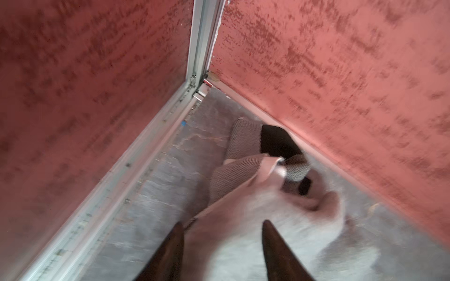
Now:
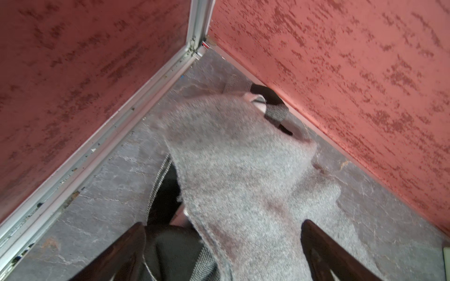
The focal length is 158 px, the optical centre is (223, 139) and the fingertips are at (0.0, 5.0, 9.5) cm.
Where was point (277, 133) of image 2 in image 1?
[311, 224]
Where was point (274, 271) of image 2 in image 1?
out of view
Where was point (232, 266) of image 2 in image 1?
out of view
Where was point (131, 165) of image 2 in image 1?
[124, 252]
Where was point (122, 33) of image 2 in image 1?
[108, 104]
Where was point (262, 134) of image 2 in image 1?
[296, 232]
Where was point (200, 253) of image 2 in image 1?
out of view
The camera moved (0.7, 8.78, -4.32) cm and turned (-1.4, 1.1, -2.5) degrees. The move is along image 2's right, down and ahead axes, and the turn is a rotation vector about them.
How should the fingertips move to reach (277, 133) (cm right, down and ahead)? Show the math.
In image 1: (311, 224)
Lens distortion: small
Without the rotation = (311, 224) rotated by (1.4, -1.1, 2.5) degrees = (302, 222)
Disparity in y = 222 - 133 = 89 px
Pixels from centre = 222 - 139 = 83 px
Depth = (focal length * move down - pixels from centre * move ahead) / disparity = (158 * 8.78 - 83 * (-4.32)) / 89 = (1387.24 - (-358.56)) / 89 = 1745.8 / 89 = 19.6 cm
Right of the camera = (x - centre x) * depth / focal length = (277 - 223) * 19.6 / 158 = 6.7 cm
Down from the camera = (y - centre y) * depth / focal length = (133 - 139) * 19.6 / 158 = -0.7 cm
From the fingertips = (right, down, depth) - fingertips = (6.7, -0.7, 19.6) - (0.0, 5.0, 9.5) = (6.7, -5.7, 10.1) cm
Between the fingers? no
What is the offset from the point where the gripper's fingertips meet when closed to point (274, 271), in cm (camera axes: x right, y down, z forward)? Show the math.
In image 1: out of view, so can't triangulate
Estimated depth ~ 22.6 cm
Right of the camera ~ 7.3 cm
Down from the camera ~ 17.7 cm
From the fingertips = (right, down, depth) - fingertips = (7.3, 17.7, 22.6) - (0.0, 5.0, 9.5) = (7.3, 12.7, 13.1) cm
Between the fingers? no
